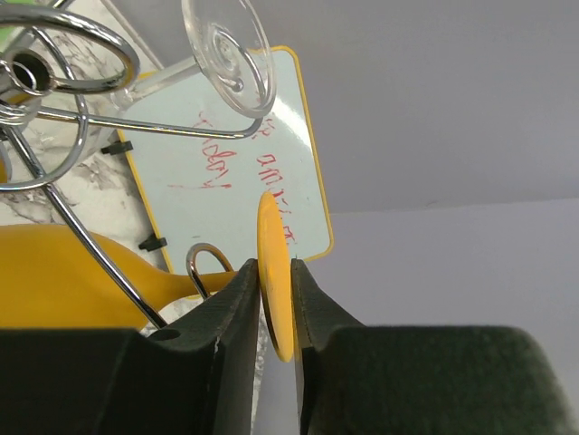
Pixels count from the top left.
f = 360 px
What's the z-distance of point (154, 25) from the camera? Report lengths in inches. The depth is 21.7 inches.
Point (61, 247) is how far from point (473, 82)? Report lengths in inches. Around 23.8 inches.
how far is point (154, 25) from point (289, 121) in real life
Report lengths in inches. Around 10.2 inches.
